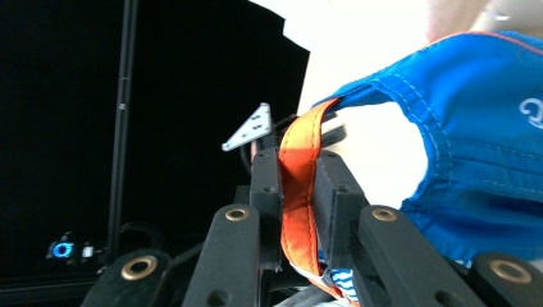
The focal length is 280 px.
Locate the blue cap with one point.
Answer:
[474, 128]

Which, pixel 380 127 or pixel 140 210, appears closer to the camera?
pixel 380 127

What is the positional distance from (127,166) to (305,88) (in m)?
0.880

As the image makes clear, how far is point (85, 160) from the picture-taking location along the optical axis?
1081 mm

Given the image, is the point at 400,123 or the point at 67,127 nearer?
the point at 400,123

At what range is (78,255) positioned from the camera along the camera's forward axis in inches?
46.87

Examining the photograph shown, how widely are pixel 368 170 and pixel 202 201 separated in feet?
3.412

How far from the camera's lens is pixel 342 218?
0.080m

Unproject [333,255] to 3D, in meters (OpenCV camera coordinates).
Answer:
(0.019, 0.031, 0.084)

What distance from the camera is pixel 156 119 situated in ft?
3.691

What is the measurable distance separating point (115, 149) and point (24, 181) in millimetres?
338

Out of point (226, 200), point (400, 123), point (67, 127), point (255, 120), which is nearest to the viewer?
point (400, 123)

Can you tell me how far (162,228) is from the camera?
126.8 cm

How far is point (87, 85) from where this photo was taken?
1.007m

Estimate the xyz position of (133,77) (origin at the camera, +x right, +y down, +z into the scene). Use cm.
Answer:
(-51.9, -28.7, 104.8)

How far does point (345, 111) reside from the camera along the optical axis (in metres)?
0.453

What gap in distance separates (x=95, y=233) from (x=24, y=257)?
10.23 inches

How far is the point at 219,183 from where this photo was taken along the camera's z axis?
1.311 m
